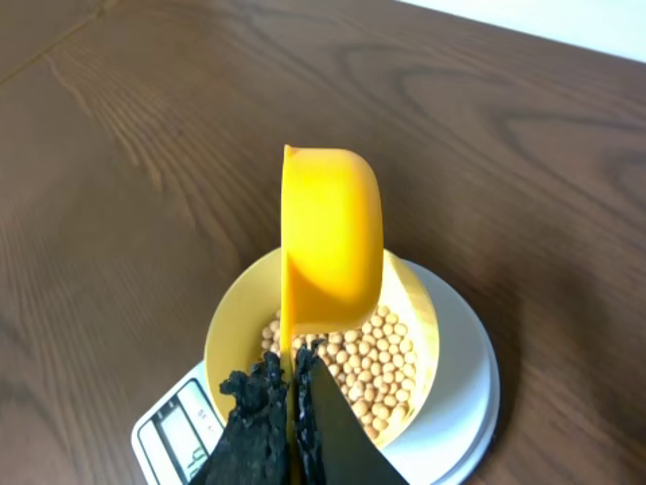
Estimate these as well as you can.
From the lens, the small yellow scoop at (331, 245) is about 10.4 centimeters away.
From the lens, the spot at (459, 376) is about 23.6 centimeters away.
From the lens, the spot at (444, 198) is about 34.9 centimeters away.
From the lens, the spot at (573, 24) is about 39.5 centimeters away.
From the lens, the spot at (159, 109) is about 52.1 centimeters away.
